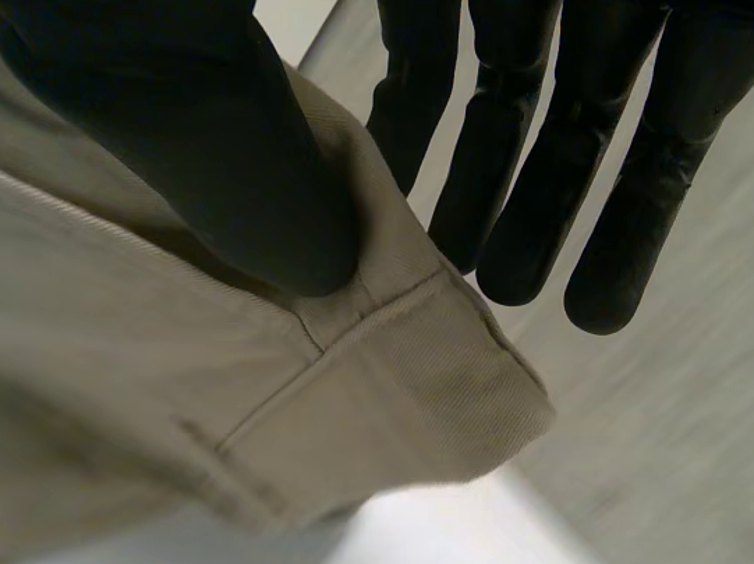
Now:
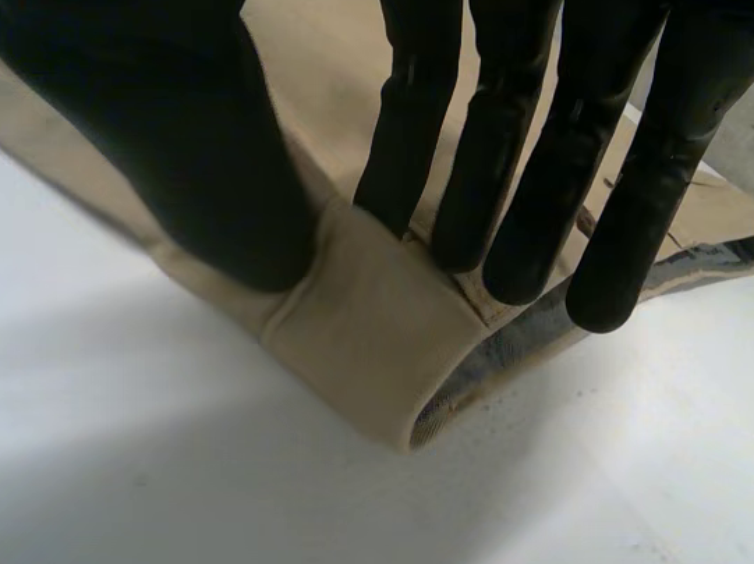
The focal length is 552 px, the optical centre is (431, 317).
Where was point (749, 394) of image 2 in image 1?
out of view
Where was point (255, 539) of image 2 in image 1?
out of view
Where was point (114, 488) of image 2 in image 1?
out of view
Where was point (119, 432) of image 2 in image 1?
out of view
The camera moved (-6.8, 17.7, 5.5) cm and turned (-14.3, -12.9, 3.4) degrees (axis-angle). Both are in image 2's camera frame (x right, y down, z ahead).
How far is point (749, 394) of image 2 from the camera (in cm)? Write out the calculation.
In image 1: out of view, so can't triangulate
Depth ≈ 29.4 cm
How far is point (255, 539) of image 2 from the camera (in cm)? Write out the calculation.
In image 1: out of view, so can't triangulate
Depth ≈ 16.7 cm
